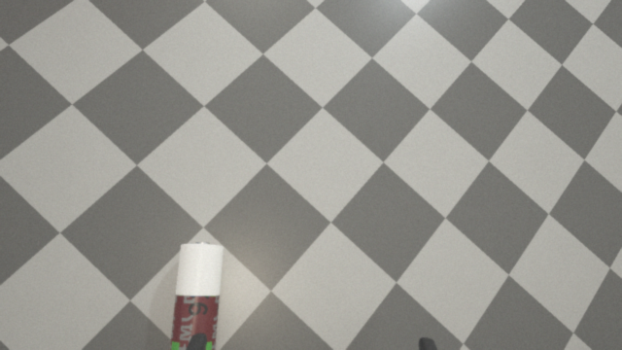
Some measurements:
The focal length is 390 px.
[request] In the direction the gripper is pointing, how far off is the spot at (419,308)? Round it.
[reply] 4 cm.
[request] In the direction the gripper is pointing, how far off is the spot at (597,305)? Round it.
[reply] 5 cm.
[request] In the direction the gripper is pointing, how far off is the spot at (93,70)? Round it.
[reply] 9 cm.
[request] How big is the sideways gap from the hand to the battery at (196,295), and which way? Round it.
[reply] It's 5 cm left.
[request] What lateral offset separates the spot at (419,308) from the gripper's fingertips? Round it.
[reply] It's 5 cm right.
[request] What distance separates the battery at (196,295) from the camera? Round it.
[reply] About 16 cm.
